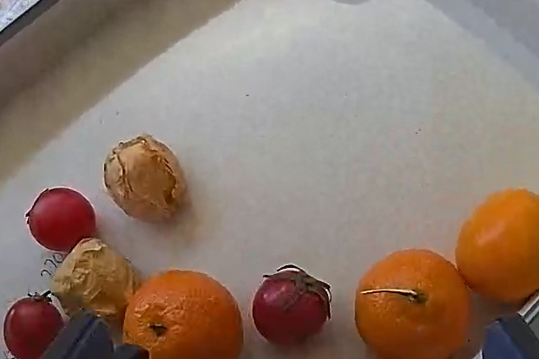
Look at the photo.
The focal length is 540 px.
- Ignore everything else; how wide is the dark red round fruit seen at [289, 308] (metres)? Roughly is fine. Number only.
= 0.02
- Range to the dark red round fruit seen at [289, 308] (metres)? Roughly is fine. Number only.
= 0.16
